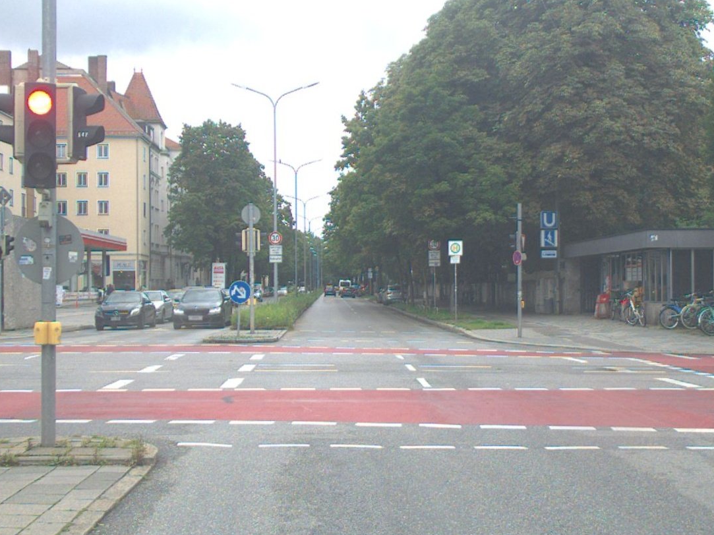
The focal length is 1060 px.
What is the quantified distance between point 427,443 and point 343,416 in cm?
207

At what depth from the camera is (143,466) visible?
8.72m

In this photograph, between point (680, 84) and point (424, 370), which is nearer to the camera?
point (424, 370)

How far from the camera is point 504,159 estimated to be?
49032 millimetres

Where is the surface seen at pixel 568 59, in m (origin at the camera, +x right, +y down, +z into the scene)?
(9.10, -8.50, 45.81)

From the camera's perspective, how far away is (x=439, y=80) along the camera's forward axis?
47759mm

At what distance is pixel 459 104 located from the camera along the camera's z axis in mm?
48168

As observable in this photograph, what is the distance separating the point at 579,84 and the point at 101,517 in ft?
136

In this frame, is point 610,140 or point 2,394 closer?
point 2,394

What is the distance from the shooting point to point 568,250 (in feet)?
154

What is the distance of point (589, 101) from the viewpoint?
46657mm

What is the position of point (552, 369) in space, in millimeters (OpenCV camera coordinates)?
(3593, 1802, 19562)

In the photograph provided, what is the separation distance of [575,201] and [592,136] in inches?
109

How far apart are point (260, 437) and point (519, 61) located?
40.7 m

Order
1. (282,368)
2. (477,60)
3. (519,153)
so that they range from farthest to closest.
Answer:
(477,60) > (519,153) > (282,368)

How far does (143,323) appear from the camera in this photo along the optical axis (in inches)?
1581

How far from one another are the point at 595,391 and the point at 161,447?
784cm

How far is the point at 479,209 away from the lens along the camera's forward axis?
46874 mm

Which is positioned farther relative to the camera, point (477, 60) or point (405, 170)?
point (477, 60)

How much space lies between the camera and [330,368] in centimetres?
1964

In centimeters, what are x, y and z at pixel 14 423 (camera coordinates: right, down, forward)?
(-386, 168, 1201)

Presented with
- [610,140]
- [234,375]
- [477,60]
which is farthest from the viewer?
[477,60]

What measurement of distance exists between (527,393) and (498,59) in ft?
120
